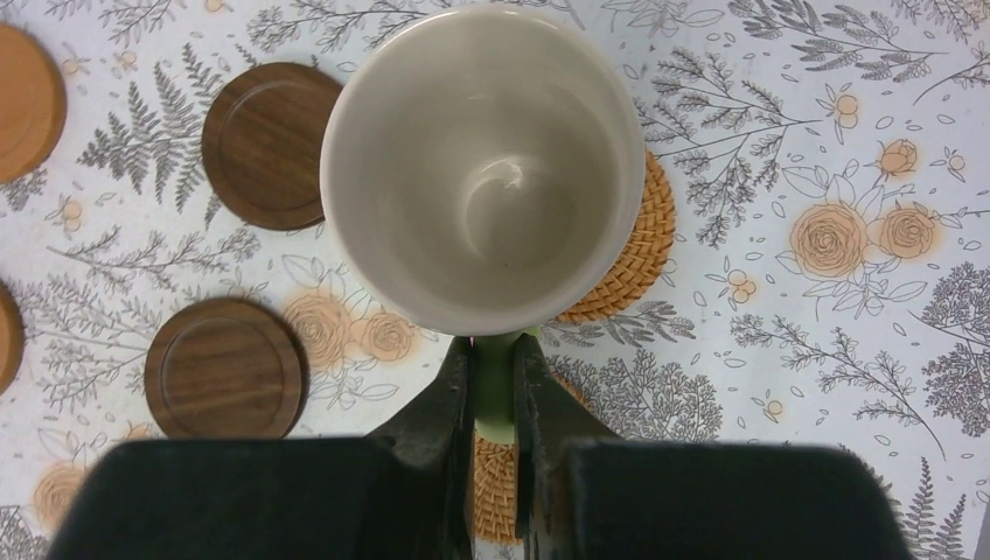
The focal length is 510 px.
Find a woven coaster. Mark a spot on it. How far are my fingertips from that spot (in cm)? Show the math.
Where the fingertips would meet: pixel (497, 348), depth ≈ 14.9 cm
Woven coaster: pixel (634, 273), depth ≈ 26.1 cm
Ahead = object depth - fingertip depth = 26.1 - 14.9 = 11.2 cm
Right of the fingertips ≈ 7.0 cm
Down from the fingertips ≈ -2.5 cm
Total distance = √(ahead² + right² + down²) = √(11.2² + 7.0² + (-2.5)²) = 13.4 cm
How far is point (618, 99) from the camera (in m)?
0.116
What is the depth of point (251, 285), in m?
0.277
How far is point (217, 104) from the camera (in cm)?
26.9
